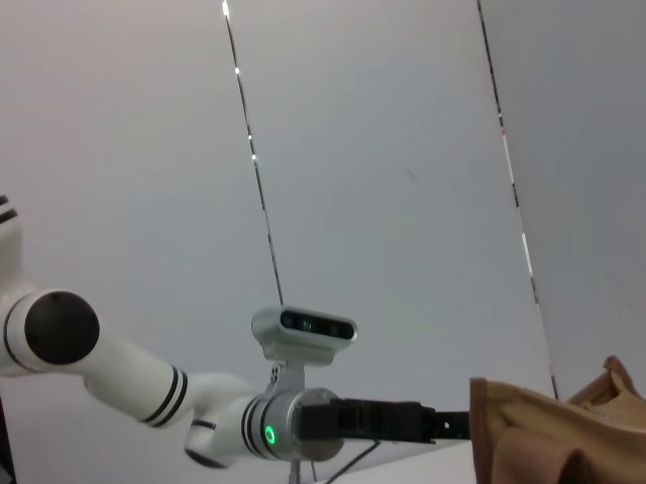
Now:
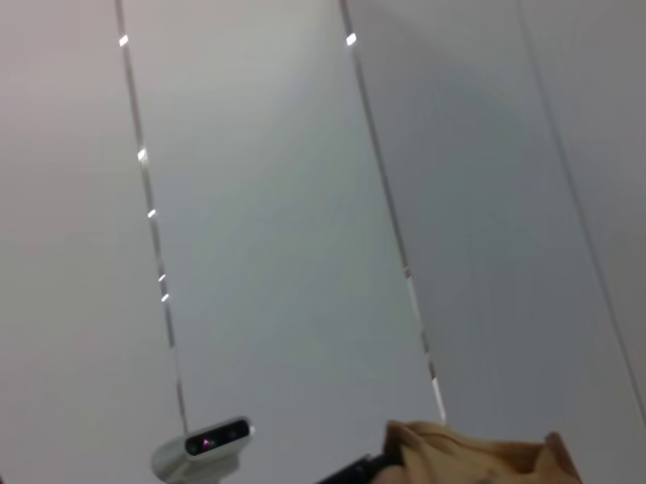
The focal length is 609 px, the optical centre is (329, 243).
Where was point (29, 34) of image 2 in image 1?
out of view
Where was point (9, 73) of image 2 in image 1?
out of view
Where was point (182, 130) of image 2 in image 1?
out of view
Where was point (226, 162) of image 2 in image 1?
out of view
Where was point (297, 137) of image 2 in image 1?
out of view
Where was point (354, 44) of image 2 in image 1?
out of view
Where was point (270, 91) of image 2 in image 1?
out of view
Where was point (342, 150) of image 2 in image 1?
out of view
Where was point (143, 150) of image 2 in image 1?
out of view
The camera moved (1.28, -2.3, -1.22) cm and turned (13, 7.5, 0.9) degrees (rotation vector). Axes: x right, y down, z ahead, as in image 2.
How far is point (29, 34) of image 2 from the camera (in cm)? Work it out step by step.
Match in image 1: out of view, so can't triangulate
Depth ≈ 83.0 cm
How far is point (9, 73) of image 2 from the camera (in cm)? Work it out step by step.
Match in image 1: out of view, so can't triangulate
Depth ≈ 81.5 cm
